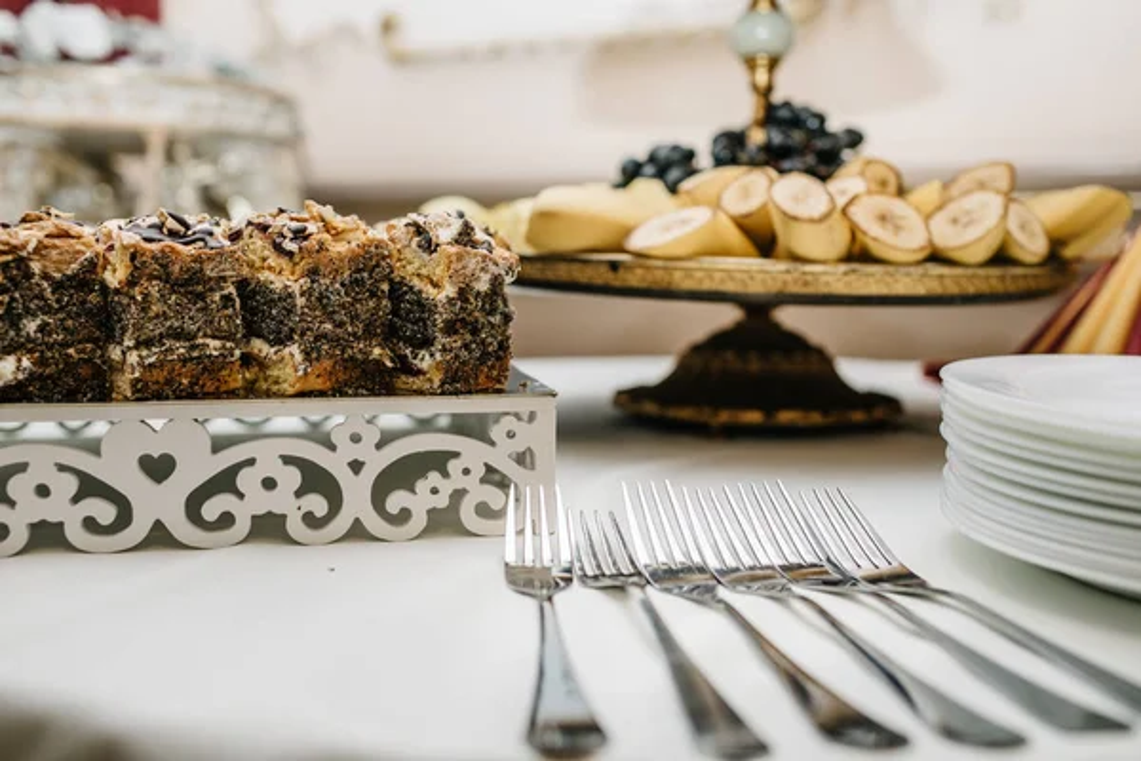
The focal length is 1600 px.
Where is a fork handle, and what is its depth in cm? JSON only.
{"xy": [1006, 678], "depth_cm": 46.9}
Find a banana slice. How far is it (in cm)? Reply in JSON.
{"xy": [590, 215], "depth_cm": 75.9}
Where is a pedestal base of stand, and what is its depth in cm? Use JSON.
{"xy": [755, 385], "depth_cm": 82.1}
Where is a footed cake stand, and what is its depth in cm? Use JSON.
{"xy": [769, 349], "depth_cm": 84.4}
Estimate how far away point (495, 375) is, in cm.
62.6
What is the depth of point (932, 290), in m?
0.72
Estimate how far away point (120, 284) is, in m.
0.60
